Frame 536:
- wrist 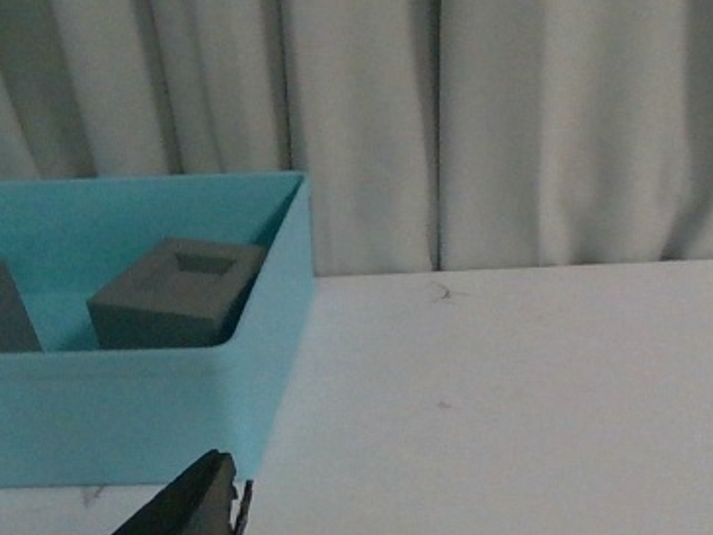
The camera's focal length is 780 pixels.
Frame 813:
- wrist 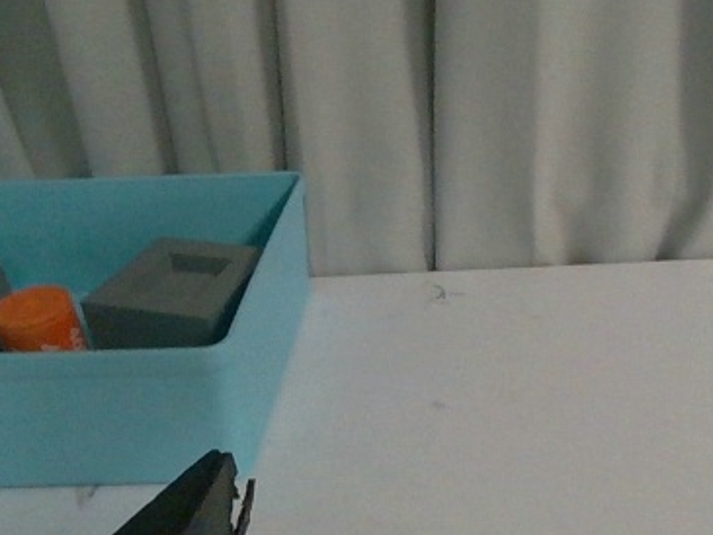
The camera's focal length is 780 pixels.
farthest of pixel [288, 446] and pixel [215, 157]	Pixel [215, 157].
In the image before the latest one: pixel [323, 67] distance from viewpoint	56.5 cm.
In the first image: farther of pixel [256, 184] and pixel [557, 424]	Pixel [256, 184].
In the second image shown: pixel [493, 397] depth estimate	51.5 cm.
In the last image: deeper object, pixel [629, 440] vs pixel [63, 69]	Pixel [63, 69].
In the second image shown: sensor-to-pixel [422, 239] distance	65.7 cm.
